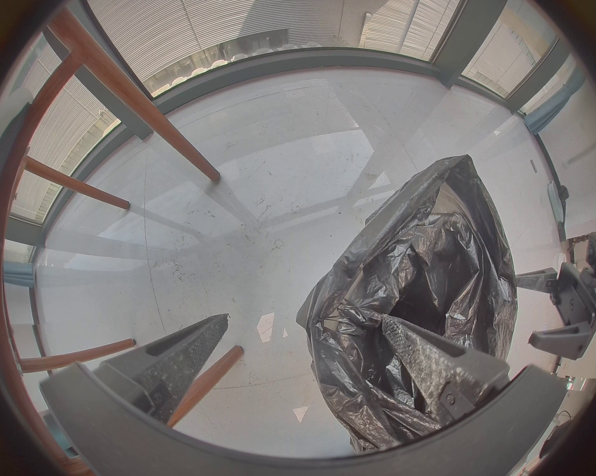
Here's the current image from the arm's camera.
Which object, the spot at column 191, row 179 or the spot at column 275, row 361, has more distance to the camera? spot at column 191, row 179
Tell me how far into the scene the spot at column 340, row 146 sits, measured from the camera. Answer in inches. 15.8
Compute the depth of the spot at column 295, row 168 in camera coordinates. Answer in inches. 15.3
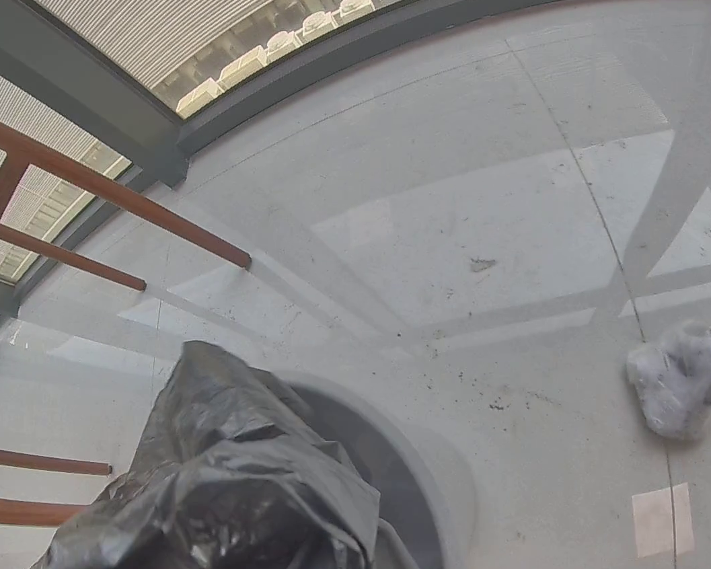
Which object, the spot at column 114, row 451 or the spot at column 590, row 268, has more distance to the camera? spot at column 114, row 451
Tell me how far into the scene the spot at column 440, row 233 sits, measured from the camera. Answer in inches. 18.0
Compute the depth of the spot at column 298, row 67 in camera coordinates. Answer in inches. 27.1
